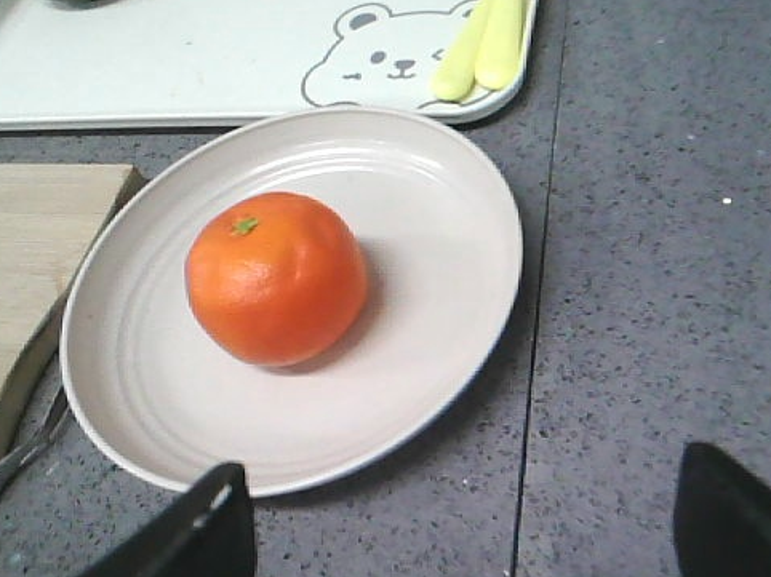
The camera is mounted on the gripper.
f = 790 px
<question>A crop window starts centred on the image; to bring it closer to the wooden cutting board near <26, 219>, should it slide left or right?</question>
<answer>Left.</answer>
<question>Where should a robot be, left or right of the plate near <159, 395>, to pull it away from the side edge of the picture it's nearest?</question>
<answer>Right.</answer>
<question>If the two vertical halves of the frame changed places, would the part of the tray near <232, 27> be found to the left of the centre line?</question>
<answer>No.</answer>
